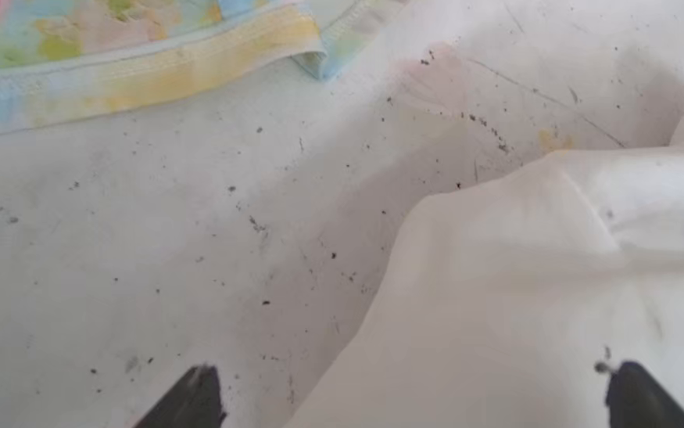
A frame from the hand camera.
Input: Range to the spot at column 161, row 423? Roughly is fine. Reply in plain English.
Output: The distance from the camera to the spot at column 161, row 423 is 0.09 m.
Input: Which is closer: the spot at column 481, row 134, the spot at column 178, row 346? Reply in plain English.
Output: From the camera's viewpoint, the closer of the spot at column 481, row 134 and the spot at column 178, row 346 is the spot at column 178, row 346.
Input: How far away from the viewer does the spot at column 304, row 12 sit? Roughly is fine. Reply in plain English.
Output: From the lens, the spot at column 304, row 12 is about 0.19 m away.
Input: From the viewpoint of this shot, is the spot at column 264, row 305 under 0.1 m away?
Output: No
